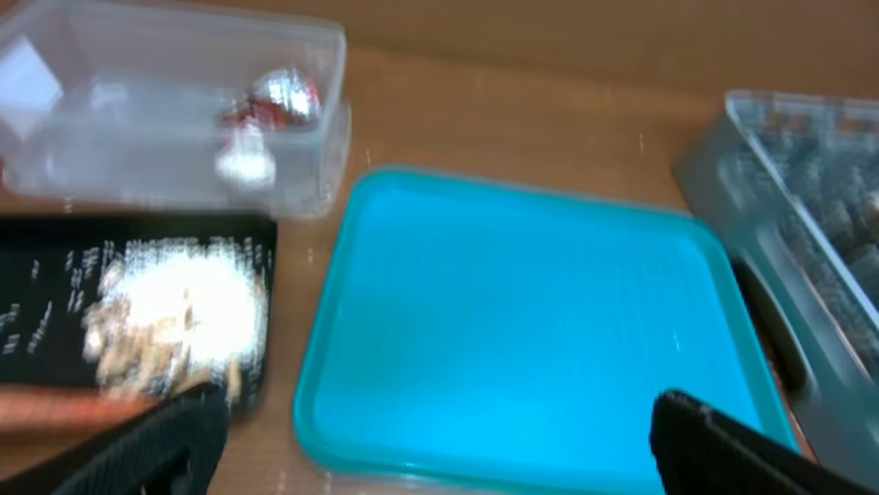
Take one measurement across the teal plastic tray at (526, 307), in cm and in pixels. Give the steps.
Actual span: about 41.1 cm
Edge pixels: (318, 314), (769, 374)
Span in the image = sqrt((769 - 318)^2 + (374 - 314)^2) = 455 px
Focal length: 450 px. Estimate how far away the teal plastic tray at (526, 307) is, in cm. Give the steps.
Distance from the camera = focal length * actual span / span in the image = 450 * 41.1 / 455 = 40.6 cm
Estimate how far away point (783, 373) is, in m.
0.413
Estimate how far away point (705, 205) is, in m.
0.520
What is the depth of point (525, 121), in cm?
59.8
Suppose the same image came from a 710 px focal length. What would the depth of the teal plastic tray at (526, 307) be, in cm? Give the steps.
Distance from the camera = focal length * actual span / span in the image = 710 * 41.1 / 455 = 64.1 cm
